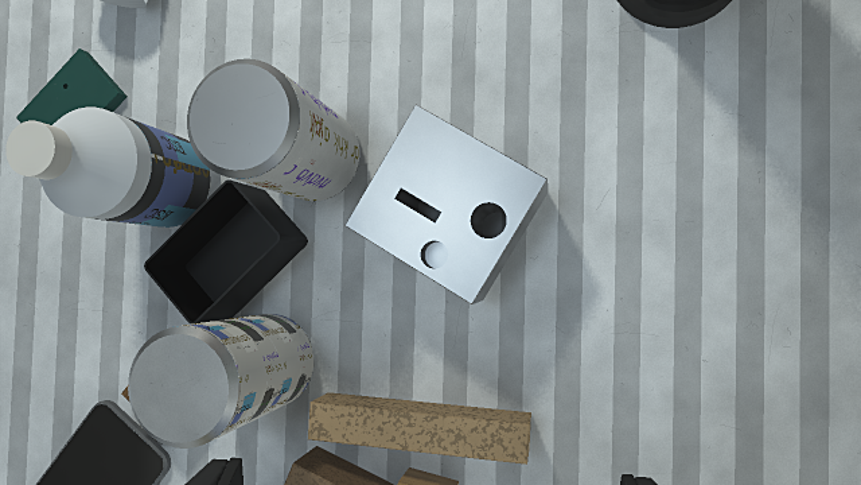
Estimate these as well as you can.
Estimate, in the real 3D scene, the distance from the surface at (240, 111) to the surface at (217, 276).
16.8 centimetres
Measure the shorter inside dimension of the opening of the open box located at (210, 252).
5.2 centimetres
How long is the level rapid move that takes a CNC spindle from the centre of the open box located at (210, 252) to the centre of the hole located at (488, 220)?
18.4 centimetres
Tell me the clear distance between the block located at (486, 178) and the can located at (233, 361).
8.4 centimetres
